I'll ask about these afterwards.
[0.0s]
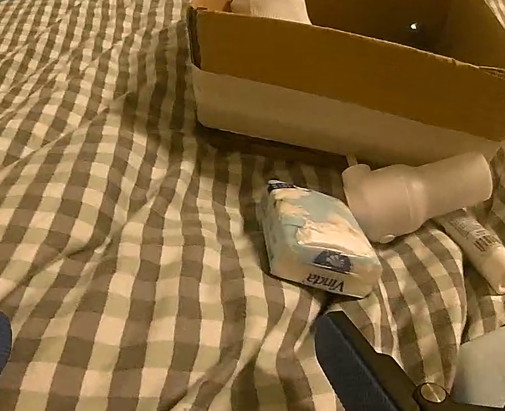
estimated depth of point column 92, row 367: 4.1 inches
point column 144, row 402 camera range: 4.2 inches
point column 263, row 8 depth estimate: 9.3 inches
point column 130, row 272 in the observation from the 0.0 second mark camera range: 5.5 inches
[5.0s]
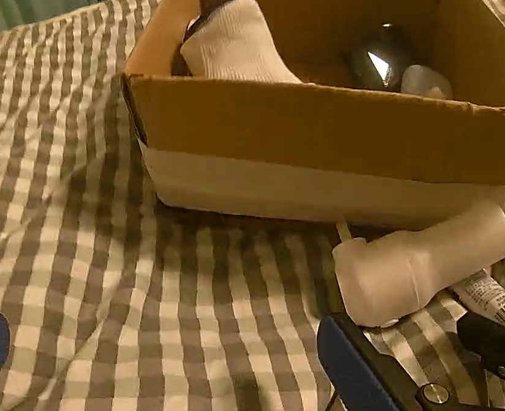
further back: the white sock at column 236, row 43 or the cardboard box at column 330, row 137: the white sock
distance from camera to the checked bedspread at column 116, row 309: 6.3 inches
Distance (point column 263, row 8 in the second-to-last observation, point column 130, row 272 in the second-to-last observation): 7.8 inches
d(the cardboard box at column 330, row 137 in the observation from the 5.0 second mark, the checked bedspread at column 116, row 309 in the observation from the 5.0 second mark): 4.8 inches
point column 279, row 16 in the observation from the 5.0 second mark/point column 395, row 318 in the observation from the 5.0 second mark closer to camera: point column 395, row 318 in the observation from the 5.0 second mark
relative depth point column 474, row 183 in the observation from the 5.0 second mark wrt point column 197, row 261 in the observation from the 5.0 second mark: -1.4 inches
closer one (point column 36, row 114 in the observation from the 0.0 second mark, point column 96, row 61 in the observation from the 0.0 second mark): point column 36, row 114 in the observation from the 0.0 second mark
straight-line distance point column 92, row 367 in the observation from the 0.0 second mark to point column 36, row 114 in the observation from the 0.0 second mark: 7.4 inches
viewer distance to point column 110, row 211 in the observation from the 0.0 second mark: 6.7 inches
